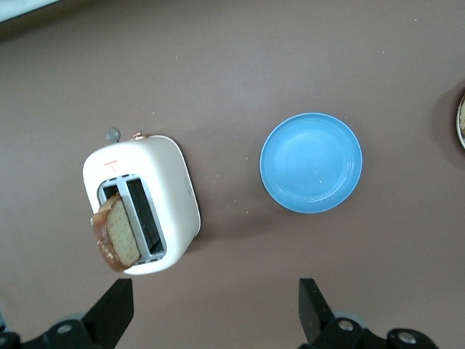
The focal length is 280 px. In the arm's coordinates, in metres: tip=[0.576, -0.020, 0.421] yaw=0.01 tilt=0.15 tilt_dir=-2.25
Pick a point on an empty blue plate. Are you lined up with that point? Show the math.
Empty blue plate: pixel (311, 162)
Where the gripper would land: (250, 164)
Gap right in the picture ~ 0.123 m
Gap up in the picture ~ 0.005 m
Picture right, in the arm's axes = (cos(yaw), sin(yaw)) = (cos(0.01), sin(0.01)) = (1.000, 0.010)
Picture up, in the arm's axes = (-sin(yaw), cos(yaw)) = (-0.010, 1.000)
Move = gap right * picture right + gap up * picture up = 0.123 * (1.000, 0.010) + 0.005 * (-0.010, 1.000) = (0.123, 0.006) m
Target = tip + move = (0.576, -0.020) + (0.123, 0.006) = (0.699, -0.014) m
Length of the move = sqrt(0.123**2 + 0.006**2) = 0.123 m
Lined up (within 0.02 m)? 0.123 >= 0.02, so no
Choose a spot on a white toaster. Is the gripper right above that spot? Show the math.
White toaster: pixel (171, 189)
Where the gripper would land: (250, 164)
Gap right in the picture ~ -0.127 m
Gap up in the picture ~ -0.020 m
Picture right, in the arm's axes = (cos(yaw), sin(yaw)) = (cos(0.01), sin(0.01)) = (1.000, 0.010)
Picture up, in the arm's axes = (-sin(yaw), cos(yaw)) = (-0.010, 1.000)
Move = gap right * picture right + gap up * picture up = -0.127 * (1.000, 0.010) + (-0.020) * (-0.010, 1.000) = (-0.127, -0.021) m
Target = tip + move = (0.576, -0.020) + (-0.127, -0.021) = (0.449, -0.041) m
Length of the move = sqrt((-0.127)**2 + (-0.021)**2) = 0.129 m
Lined up (within 0.02 m)? 0.129 >= 0.02, so no
